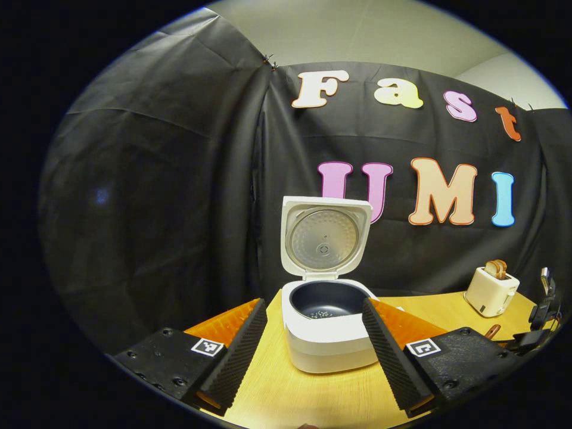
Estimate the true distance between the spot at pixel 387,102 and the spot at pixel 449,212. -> 60.1 cm.
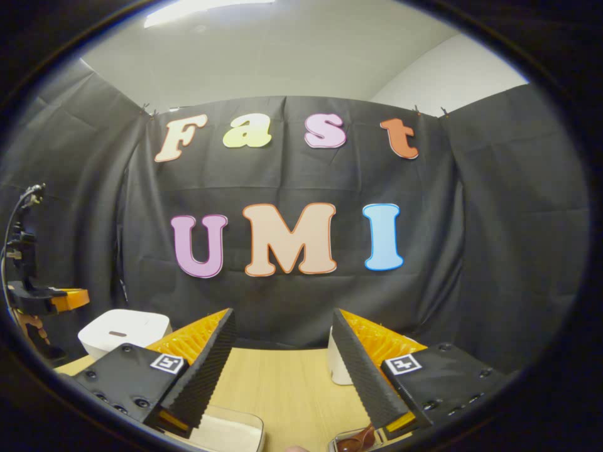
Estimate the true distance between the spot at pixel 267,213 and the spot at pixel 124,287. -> 80.2 cm.
